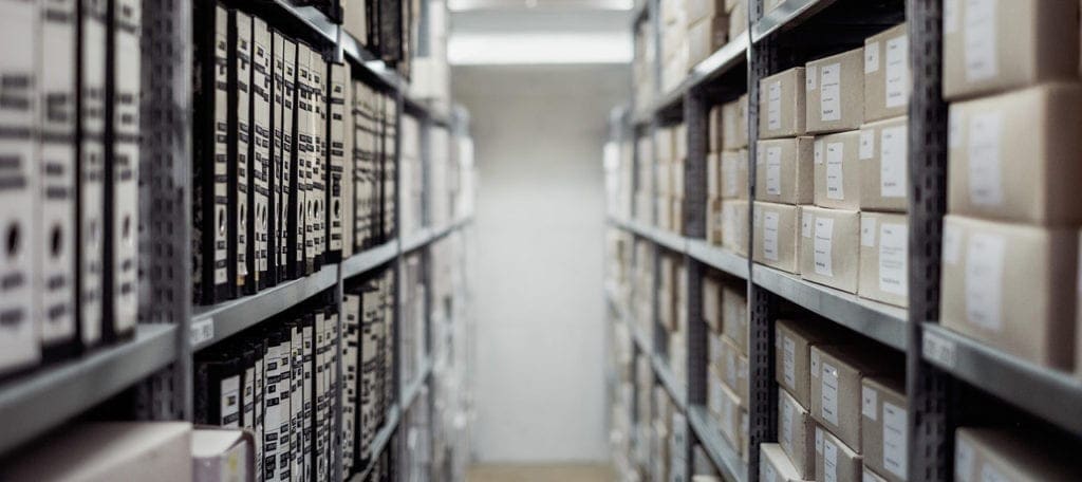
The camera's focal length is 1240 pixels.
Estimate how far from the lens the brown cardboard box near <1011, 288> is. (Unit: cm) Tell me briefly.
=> I'd estimate 114.0 cm.
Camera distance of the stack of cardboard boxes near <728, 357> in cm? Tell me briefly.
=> I'd say 204.1 cm.
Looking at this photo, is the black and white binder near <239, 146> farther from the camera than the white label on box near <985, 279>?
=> yes
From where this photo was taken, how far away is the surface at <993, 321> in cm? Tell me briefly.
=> 115.5 cm or so.
